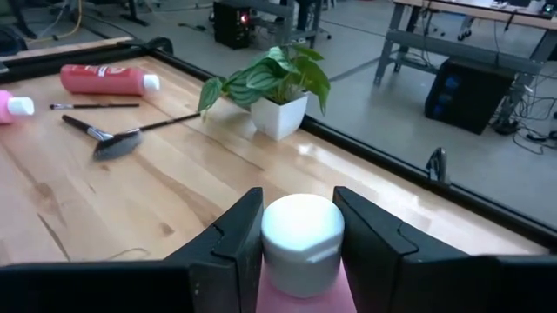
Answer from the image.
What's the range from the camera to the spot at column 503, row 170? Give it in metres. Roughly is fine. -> 1.95 metres.
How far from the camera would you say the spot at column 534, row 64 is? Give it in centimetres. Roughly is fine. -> 211 centimetres.
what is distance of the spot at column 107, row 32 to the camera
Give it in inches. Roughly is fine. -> 143 inches.
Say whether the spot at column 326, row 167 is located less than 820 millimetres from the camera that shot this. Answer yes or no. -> Yes.
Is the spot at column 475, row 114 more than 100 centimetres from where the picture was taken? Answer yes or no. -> Yes.
